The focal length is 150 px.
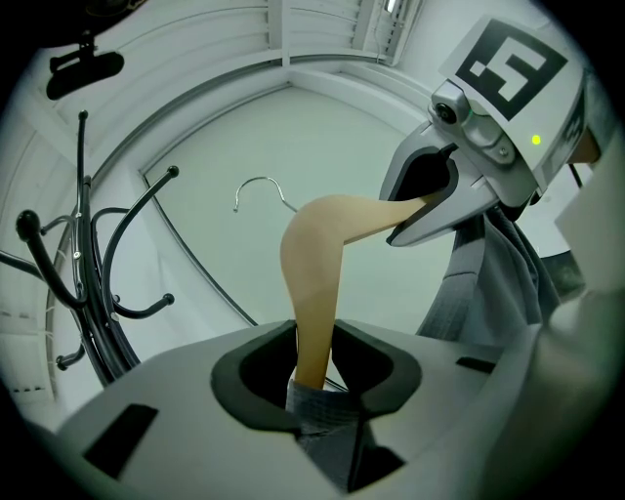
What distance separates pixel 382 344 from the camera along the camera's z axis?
64mm

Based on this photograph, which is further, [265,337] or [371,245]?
[371,245]

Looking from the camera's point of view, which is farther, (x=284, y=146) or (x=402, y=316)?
(x=284, y=146)

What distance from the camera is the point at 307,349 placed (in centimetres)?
10.1

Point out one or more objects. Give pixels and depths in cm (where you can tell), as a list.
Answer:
- hook (261, 178): 63.2 cm
- hanger (317, 264)

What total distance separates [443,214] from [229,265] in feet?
1.997

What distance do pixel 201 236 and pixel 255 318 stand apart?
1.342 ft

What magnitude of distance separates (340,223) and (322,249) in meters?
0.030

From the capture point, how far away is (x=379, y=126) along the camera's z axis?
85.9 cm

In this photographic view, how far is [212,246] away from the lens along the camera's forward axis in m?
0.532

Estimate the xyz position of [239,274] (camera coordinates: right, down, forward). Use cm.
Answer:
(-27.4, 9.5, 51.2)

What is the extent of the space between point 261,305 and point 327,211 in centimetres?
47.2

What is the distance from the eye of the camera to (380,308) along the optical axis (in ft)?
1.640

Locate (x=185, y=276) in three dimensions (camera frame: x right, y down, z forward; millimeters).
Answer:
(-474, 101, 440)

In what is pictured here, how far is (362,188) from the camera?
0.658 m

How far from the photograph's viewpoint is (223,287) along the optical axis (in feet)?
1.620

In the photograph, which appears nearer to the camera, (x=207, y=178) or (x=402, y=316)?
(x=402, y=316)

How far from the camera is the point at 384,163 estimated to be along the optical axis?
72.8 cm
